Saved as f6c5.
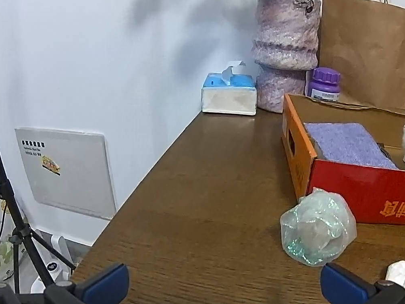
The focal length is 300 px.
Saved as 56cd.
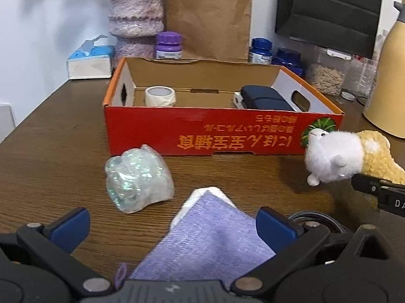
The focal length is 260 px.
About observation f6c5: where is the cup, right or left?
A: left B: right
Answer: B: right
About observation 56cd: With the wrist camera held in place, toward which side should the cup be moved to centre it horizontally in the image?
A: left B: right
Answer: B: right
